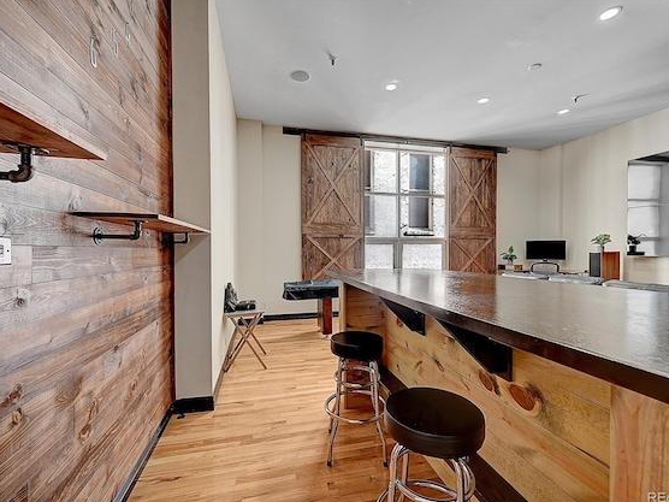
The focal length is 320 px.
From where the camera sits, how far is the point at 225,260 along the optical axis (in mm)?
3520

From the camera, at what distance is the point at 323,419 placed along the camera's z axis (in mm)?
2297

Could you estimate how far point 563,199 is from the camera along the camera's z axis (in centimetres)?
642

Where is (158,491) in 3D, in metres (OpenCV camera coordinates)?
(-0.89, 1.22, 1.65)

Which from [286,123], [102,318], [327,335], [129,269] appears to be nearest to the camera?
[102,318]

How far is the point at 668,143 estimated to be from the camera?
463 centimetres

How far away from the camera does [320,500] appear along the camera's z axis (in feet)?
5.14

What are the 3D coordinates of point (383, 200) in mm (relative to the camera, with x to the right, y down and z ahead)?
(942, -971, 6148)

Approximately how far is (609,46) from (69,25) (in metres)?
4.50

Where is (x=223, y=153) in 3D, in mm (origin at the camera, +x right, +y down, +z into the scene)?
(-1145, -1006, 3338)

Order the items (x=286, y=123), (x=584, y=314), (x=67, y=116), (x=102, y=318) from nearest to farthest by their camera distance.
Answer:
(x=584, y=314)
(x=67, y=116)
(x=102, y=318)
(x=286, y=123)

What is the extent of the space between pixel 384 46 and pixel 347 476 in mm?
3714

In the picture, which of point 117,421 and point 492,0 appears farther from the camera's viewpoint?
point 492,0

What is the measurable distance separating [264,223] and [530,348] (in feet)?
16.8

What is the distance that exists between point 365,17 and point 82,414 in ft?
11.3

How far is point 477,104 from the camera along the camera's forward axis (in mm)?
4651

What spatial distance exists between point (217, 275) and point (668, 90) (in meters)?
6.02

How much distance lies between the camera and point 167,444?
2.03 m

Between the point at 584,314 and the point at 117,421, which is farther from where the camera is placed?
the point at 117,421

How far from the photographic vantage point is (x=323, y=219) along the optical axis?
18.6 ft

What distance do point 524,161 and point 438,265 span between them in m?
2.94

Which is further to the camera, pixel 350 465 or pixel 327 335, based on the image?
pixel 327 335

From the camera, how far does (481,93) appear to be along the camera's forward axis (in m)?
4.31
